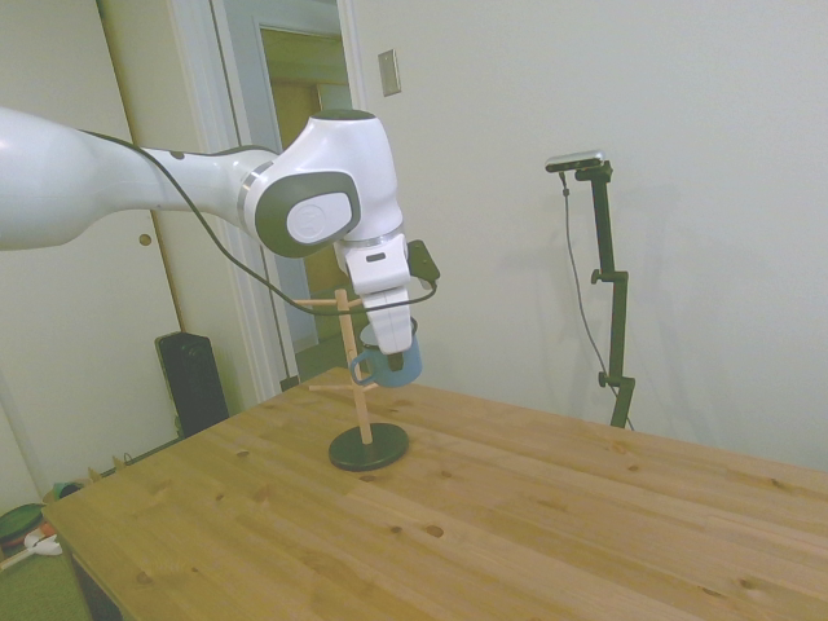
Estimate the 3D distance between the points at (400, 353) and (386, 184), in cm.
24.4
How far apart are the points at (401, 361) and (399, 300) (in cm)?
16.9
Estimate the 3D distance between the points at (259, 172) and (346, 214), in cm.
9.3
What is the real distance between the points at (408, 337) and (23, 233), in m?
0.355
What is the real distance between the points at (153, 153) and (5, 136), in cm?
16.2
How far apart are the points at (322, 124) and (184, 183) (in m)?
0.161
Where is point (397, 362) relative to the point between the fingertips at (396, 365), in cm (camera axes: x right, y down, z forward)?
0.2, -0.5, -1.3
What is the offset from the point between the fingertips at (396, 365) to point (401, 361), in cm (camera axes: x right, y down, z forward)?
0.8, -0.7, -1.3
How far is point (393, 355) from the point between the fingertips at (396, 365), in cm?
3.1
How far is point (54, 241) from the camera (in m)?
0.403
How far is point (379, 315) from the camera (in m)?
0.558
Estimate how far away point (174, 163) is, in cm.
52.2
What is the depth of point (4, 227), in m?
0.366
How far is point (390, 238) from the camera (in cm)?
57.5
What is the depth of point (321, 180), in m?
0.496
